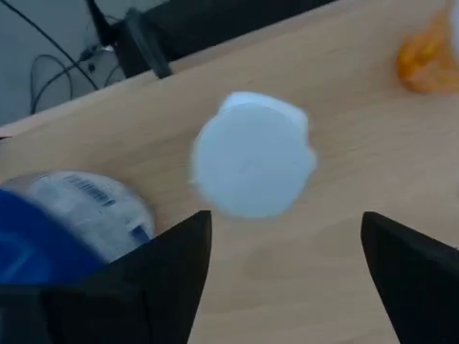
> Estimate the left/right move needed to align the gripper with the white bottle at (254, 152).
Left: 1.3 cm.
> From the wrist camera's point of view, how high or low is the white bottle at (254, 152) relative to the gripper's aim?
Up: 2.8 cm.
